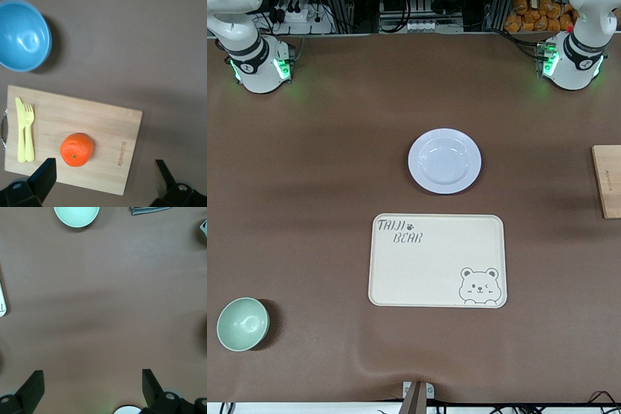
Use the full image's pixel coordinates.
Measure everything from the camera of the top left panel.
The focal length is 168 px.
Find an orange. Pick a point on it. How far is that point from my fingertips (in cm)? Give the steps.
Where the fingertips would meet: pixel (105, 168), depth: about 16.4 cm
Orange: pixel (76, 149), depth: about 36.6 cm
Ahead = object depth - fingertip depth = 36.6 - 16.4 = 20.2 cm
Right of the fingertips: about -7.5 cm
Down from the fingertips: about 3.5 cm
Total distance = sqrt(ahead^2 + right^2 + down^2) = sqrt(20.2^2 + (-7.5)^2 + 3.5^2) = 21.8 cm
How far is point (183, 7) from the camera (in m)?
0.360
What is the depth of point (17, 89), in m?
0.400
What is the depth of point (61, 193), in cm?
46.9
